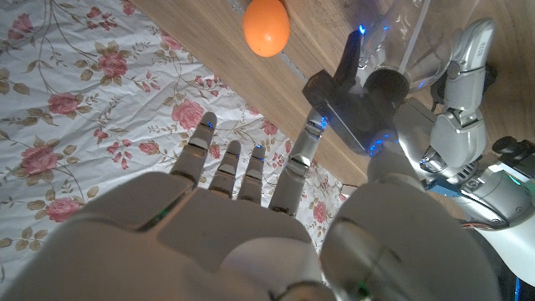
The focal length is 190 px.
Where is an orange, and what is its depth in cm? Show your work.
Location: (266, 23)
Endpoints: (243, 28), (288, 28)
Apparent span = 288 - 243 = 45 px
Actual span ~ 6.8 cm
Depth = focal length * actual span / apparent span = 190 * 6.8 / 45 = 28.7 cm
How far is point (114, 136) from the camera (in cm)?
43.8
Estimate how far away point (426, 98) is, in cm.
32.2
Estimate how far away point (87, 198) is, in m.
0.410
